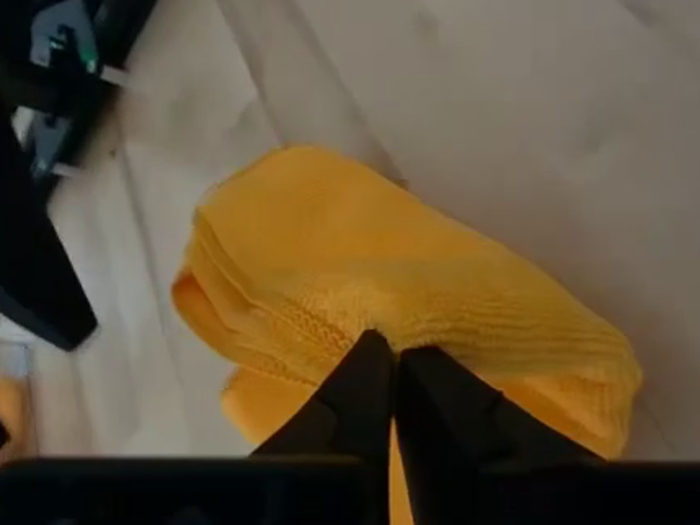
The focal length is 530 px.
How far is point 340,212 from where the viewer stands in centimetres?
16.9

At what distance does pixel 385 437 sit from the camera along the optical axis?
0.064 m

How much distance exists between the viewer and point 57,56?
42.0 cm

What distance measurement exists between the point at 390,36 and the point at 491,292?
147 mm

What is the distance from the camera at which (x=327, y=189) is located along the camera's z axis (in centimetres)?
17.7

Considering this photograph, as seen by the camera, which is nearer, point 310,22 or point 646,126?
point 646,126

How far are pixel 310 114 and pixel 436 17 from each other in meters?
0.074

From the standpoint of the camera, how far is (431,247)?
0.147m

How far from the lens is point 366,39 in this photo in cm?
23.7

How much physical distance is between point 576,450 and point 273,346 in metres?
0.100

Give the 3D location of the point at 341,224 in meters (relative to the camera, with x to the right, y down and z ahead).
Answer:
(-0.003, -0.012, 0.166)

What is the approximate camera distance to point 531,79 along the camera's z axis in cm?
17.9

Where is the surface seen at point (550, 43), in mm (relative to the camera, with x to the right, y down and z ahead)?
(67, -73, 176)

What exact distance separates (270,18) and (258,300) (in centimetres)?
20.3

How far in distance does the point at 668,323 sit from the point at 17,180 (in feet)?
0.582

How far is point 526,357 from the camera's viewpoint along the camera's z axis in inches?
4.62

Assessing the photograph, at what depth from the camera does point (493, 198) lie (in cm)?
18.3

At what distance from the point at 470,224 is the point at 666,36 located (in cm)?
8.0

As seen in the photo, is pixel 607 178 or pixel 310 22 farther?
pixel 310 22

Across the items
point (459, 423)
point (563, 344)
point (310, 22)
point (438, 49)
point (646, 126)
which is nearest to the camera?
point (459, 423)

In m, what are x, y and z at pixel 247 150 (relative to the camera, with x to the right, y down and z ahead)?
(-0.056, -0.061, 0.289)

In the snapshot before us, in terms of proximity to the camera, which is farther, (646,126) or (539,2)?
(539,2)

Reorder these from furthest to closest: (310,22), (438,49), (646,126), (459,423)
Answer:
(310,22)
(438,49)
(646,126)
(459,423)
